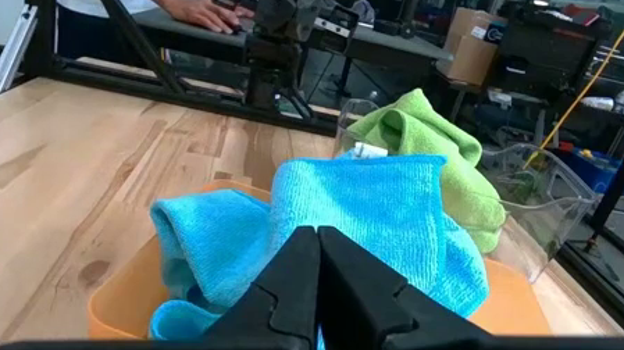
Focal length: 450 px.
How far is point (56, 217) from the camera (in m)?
0.39
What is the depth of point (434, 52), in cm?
112.6
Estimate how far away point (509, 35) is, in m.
2.24
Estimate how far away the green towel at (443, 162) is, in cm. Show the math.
Actual size ≈ 16.0 cm
Opposite edges: (383, 107), (504, 219)
Apparent size = sqrt((504 - 383)^2 + (219 - 107)^2) = 165 px
Depth = focal length * actual size / apparent size = 450 * 16.0 / 165 = 43.6 cm
